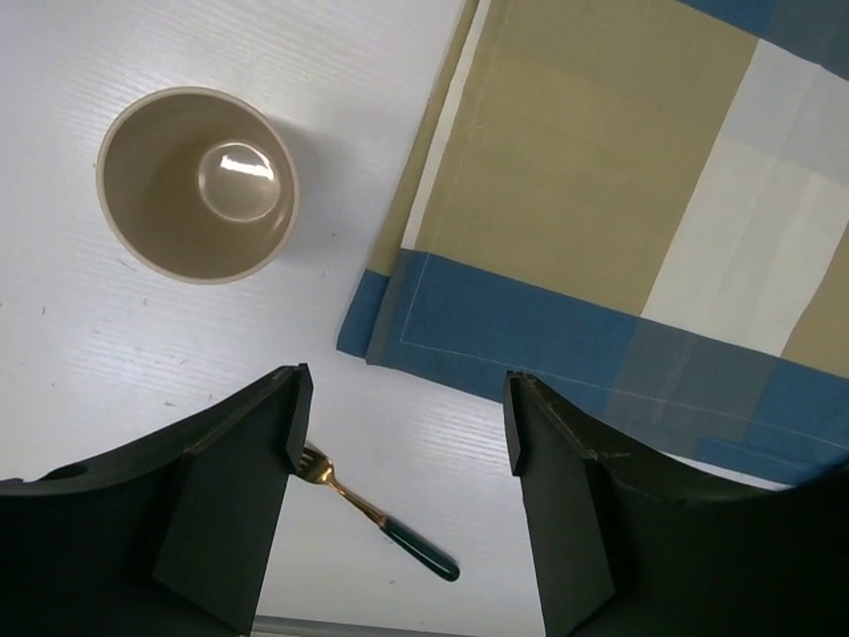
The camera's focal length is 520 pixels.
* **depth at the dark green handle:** 0.39 m
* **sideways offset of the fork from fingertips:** 0.07 m to the left
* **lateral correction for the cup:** 0.13 m to the left
